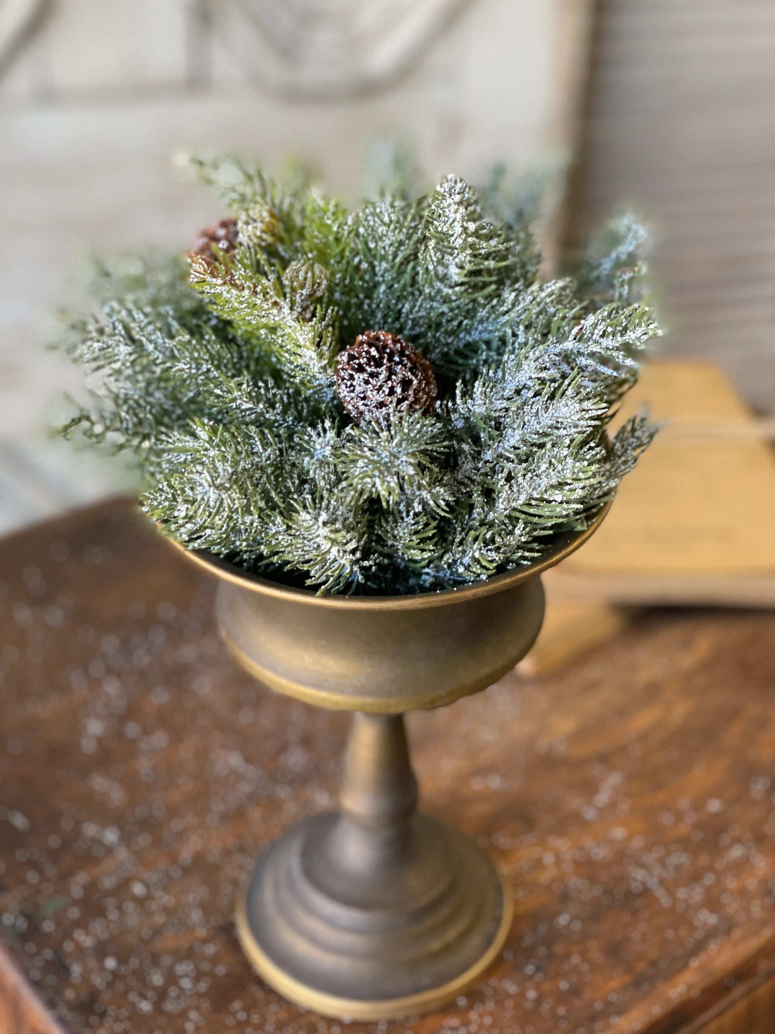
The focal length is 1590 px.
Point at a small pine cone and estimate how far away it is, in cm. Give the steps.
Pixel: (383, 378)
Opposite edges: (337, 367), (435, 388)
Apparent span = √((435 - 337)² + (388 - 367)²) = 100 px
Physical span ≈ 3.0 cm
Distance = focal length × physical span / apparent span = 1590 × 3.0 / 100 = 47.7 cm
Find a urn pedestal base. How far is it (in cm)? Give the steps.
Pixel: (373, 897)
Opposite edges: (353, 1017), (400, 716)
Apparent span = √((400 - 353)² + (1017 - 716)²) = 305 px
Physical span ≈ 11.9 cm
Distance = focal length × physical span / apparent span = 1590 × 11.9 / 305 = 62.0 cm
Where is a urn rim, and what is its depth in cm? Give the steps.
Pixel: (394, 602)
Opposite edges: (167, 540), (595, 531)
Apparent span = √((595 - 167)² + (540 - 531)²) = 428 px
Physical span ≈ 13.1 cm
Distance = focal length × physical span / apparent span = 1590 × 13.1 / 428 = 48.7 cm
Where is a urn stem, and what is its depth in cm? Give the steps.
Pixel: (377, 773)
Opposite edges: (377, 714), (378, 828)
Apparent span = √((378 - 377)² + (828 - 714)²) = 114 px
Physical span ≈ 4.3 cm
Distance = focal length × physical span / apparent span = 1590 × 4.3 / 114 = 60.0 cm
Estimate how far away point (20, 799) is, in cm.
68.4
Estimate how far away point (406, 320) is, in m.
0.52
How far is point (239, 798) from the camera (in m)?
0.69
